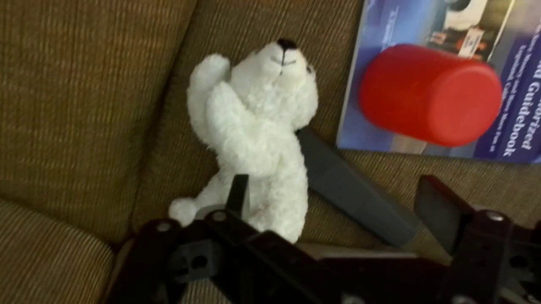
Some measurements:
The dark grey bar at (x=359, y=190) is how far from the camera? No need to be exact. Close to 0.30 m.
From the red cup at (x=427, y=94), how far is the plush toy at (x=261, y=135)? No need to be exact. I'd say 0.11 m.
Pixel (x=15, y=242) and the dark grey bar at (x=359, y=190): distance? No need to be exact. It's about 0.29 m.
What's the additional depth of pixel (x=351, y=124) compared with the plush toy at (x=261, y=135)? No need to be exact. Pixel (x=351, y=124) is 0.07 m farther back.
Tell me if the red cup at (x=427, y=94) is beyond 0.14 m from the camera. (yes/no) yes
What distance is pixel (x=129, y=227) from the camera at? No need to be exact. 0.32 m or so.
